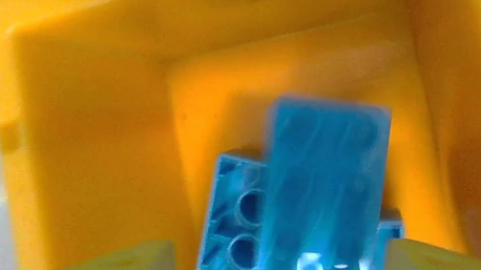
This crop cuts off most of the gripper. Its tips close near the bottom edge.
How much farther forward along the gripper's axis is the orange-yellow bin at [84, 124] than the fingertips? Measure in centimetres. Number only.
3.7

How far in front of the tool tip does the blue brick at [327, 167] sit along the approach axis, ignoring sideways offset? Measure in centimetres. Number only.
2.9

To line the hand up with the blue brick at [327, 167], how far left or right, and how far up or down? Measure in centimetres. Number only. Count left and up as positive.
[-1.4, 0.5]

